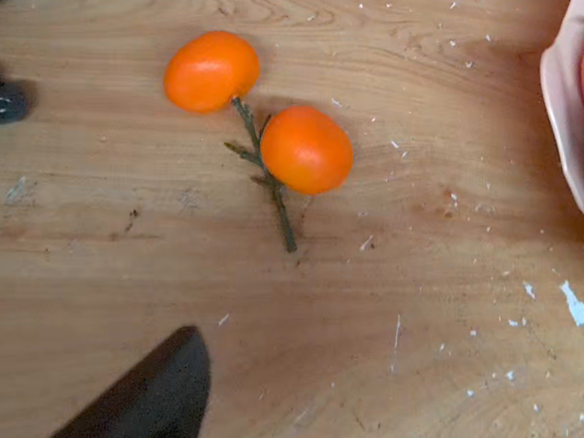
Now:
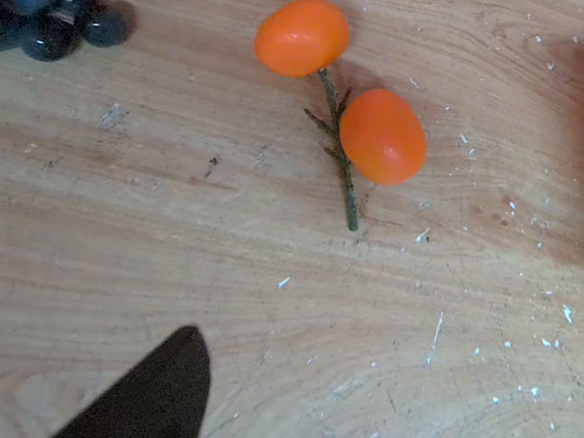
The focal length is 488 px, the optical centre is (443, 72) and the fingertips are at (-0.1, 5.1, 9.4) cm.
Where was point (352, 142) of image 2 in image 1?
[274, 157]
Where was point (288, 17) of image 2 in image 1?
[192, 51]
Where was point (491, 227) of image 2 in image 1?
[435, 221]
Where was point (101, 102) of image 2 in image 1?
[6, 178]
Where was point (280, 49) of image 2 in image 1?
[186, 81]
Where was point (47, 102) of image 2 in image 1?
out of view
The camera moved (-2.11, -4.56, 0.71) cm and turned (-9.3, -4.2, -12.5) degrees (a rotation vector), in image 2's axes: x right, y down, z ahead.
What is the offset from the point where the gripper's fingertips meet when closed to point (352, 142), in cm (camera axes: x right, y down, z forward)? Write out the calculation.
Same point in image 1: (274, 157)
Lens distortion: small
Without the rotation = (274, 157) rotated by (9.3, 4.2, 12.5) degrees = (309, 43)
Shift in y = 43 - 142 = -99 px
Pixels from centre = 43 - 72 = -29 px
Depth = (focal length × move down - pixels from centre × move ahead) / shift = (488 × (-4.56) - (-29) × 0.71) / (-99) = (-2225.28 - (-20.59)) / (-99) = -2204.69 / (-99) = 22.3 cm
Right of the camera ≈ -4.2 cm
Down from the camera ≈ 3.0 cm
Offset = (right, down, depth) - fingertips = (-4.2, 3.0, 22.3) - (-0.1, 5.1, 9.4) = (-4.1, -2.1, 12.9) cm
Between the fingers? no
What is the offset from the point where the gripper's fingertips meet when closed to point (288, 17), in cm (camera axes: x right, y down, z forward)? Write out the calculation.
Same point in image 1: (192, 51)
Lens distortion: small
Without the rotation = (192, 51) rotated by (9.3, 4.2, 12.5) degrees = (248, -77)
Shift in y = -77 - 17 = -94 px
Pixels from centre = -77 - 72 = -149 px
Depth = (focal length × move down - pixels from centre × move ahead) / shift = (488 × (-4.56) - (-149) × 0.71) / (-94) = (-2225.28 - (-105.79)) / (-94) = -2119.49 / (-94) = 22.5 cm
Right of the camera = (x - centre x) × depth / focal length = (288 - 443) × 22.5 / 488 = -7.1 cm
Down from the camera = (y - centre y) × depth / focal length = (17 - 72) × 22.5 / 488 = -2.5 cm
Offset = (right, down, depth) - fingertips = (-7.1, -2.5, 22.5) - (-0.1, 5.1, 9.4) = (-7.0, -7.6, 13.1) cm
Between the fingers? no
